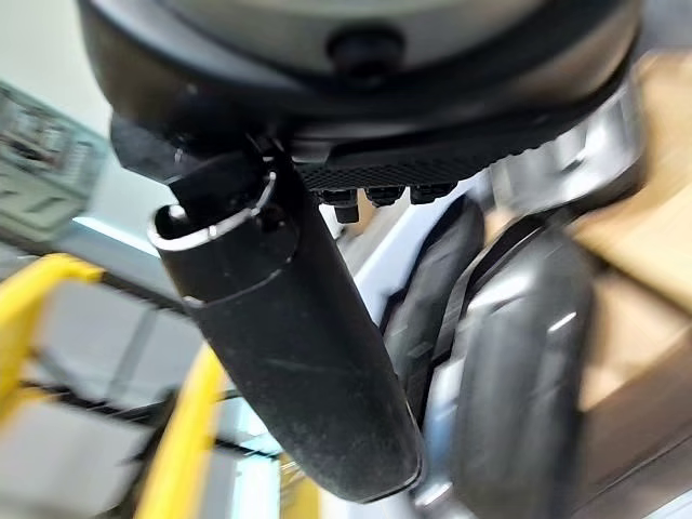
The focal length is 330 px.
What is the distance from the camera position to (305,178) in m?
0.070

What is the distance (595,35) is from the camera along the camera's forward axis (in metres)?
0.045

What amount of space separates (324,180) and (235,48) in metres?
0.031

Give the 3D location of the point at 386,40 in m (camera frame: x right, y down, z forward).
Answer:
(0.006, -0.030, 0.043)

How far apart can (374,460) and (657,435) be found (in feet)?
0.746

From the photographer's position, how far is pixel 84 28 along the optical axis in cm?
4.4

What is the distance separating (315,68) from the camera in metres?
0.046

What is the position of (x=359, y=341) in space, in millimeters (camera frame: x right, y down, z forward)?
(3, 15, 67)

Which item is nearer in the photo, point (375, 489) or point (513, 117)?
point (513, 117)

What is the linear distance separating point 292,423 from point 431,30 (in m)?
0.072

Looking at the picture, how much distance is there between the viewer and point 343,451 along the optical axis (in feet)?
0.244

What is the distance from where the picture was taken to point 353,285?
0.068 metres

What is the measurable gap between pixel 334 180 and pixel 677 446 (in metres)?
0.271

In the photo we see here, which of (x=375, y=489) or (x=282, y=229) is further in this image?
(x=375, y=489)

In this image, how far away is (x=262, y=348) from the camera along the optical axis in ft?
0.200

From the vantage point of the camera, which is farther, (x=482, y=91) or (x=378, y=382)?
(x=378, y=382)

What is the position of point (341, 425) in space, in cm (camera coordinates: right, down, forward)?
(0.0, 3.4, 7.1)

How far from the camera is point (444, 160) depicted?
0.210 feet

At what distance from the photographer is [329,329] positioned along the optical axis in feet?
0.203

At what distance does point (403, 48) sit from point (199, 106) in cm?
3.1
